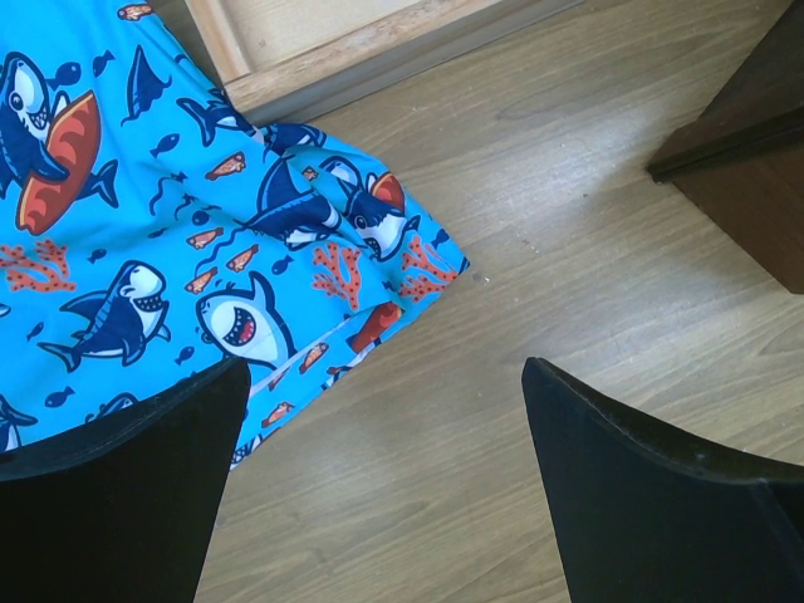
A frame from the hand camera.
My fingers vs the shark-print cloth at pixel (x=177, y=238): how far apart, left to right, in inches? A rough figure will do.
5 in to the left

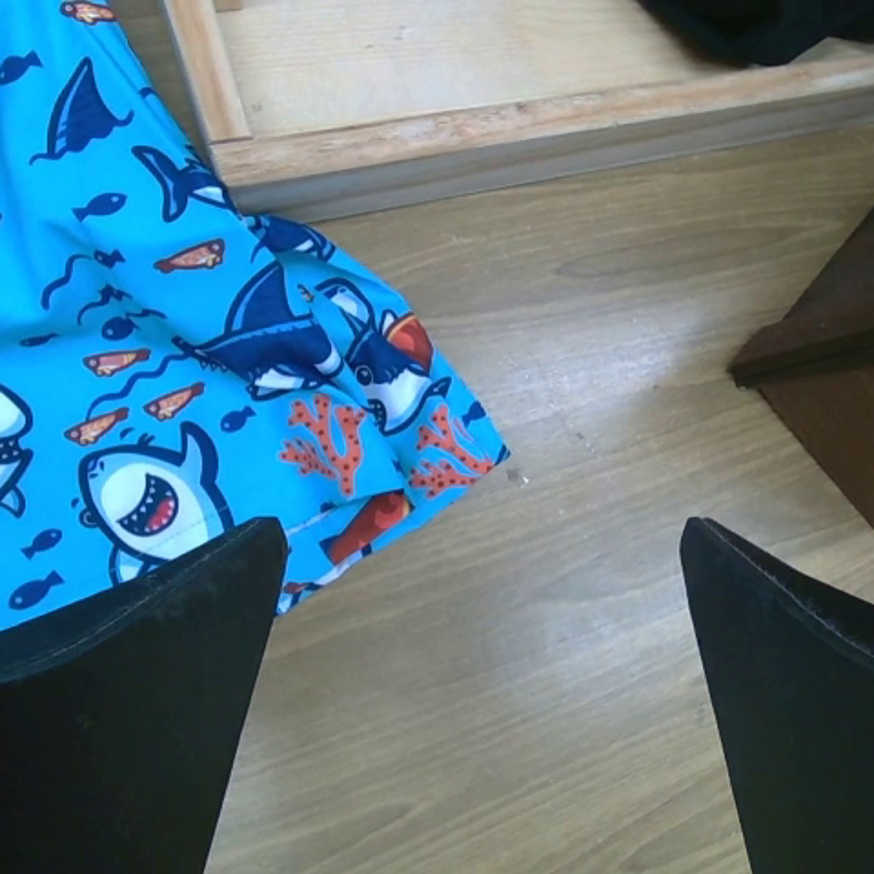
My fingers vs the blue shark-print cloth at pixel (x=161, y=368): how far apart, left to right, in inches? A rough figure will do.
5 in to the left

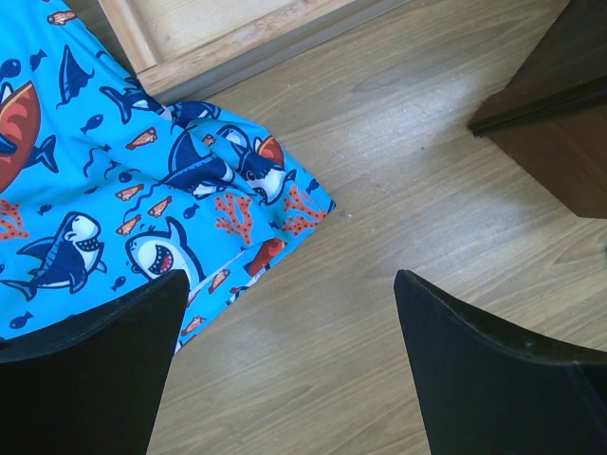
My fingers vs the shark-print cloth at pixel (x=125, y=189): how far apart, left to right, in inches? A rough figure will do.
5 in to the left

